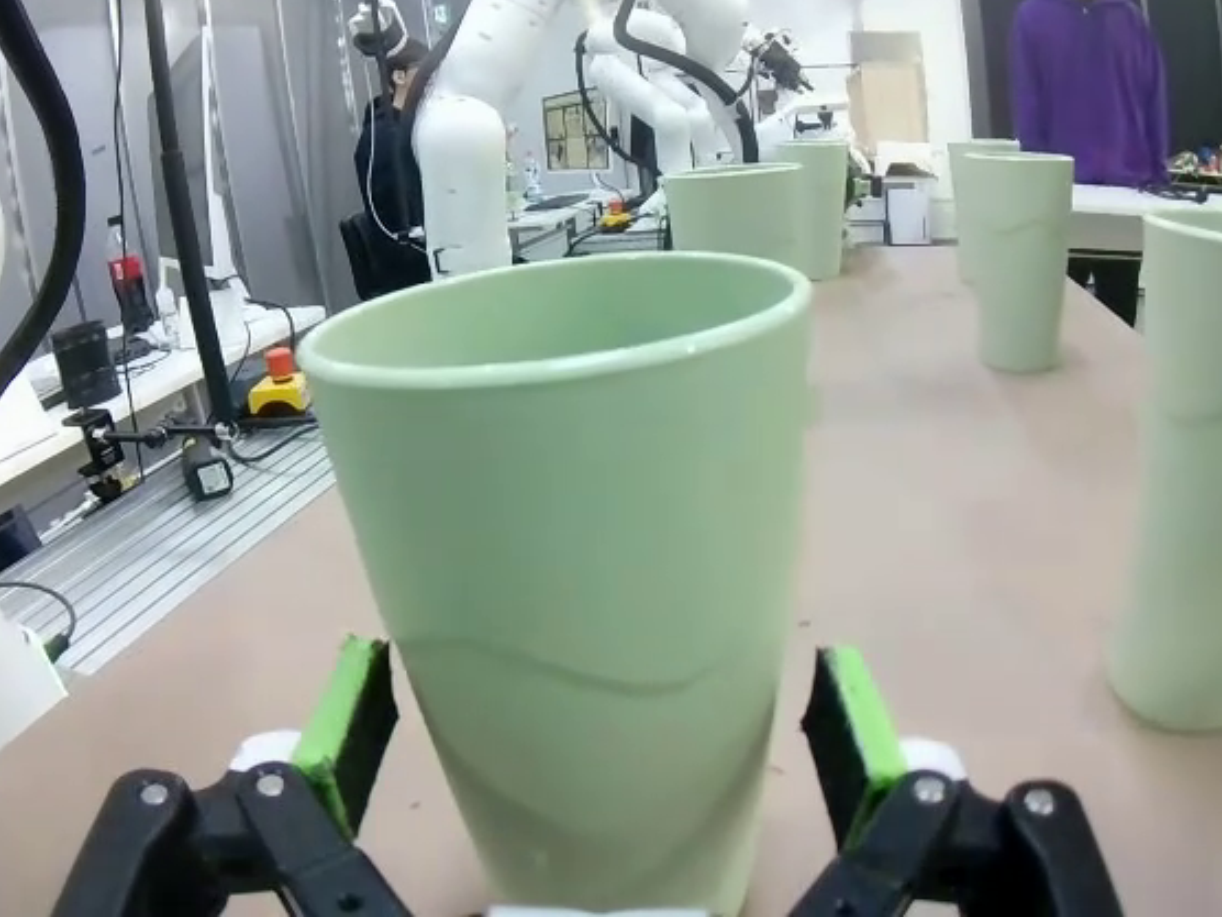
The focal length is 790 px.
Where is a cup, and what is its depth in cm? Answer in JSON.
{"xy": [581, 566], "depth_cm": 11.0}
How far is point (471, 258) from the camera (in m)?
1.001
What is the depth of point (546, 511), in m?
0.107
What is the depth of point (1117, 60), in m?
1.554
